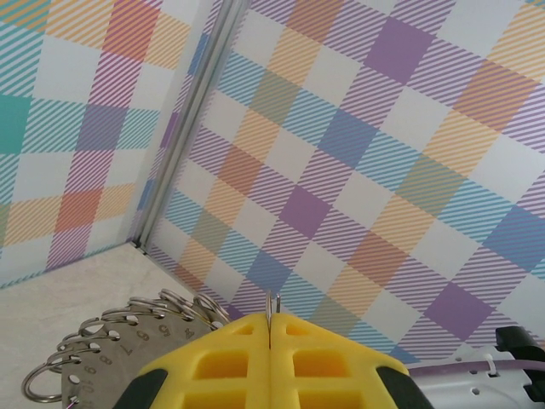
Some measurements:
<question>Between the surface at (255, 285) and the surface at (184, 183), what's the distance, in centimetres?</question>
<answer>Between the surface at (255, 285) and the surface at (184, 183), the distance is 30.5cm.</answer>
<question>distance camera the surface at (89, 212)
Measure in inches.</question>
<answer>The distance from the camera to the surface at (89, 212) is 27.1in.</answer>
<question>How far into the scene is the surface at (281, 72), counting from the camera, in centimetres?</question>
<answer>Looking through the camera, the surface at (281, 72) is about 68.2cm away.</answer>
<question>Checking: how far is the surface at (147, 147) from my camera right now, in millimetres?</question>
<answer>Measured from the camera, the surface at (147, 147) is 731mm away.</answer>
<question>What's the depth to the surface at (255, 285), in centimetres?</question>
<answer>Looking through the camera, the surface at (255, 285) is about 80.4cm away.</answer>
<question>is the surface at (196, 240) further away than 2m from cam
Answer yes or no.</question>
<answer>no</answer>
